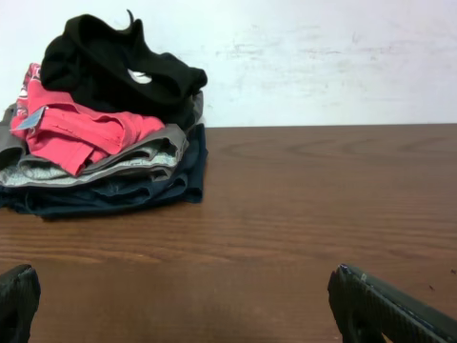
### how much distance between gripper fingers and the black fabric at pixel [91, 53]
My estimate: 300 mm.

### how much distance between gripper fingers and the navy garment at pixel [114, 194]
My estimate: 271 mm.

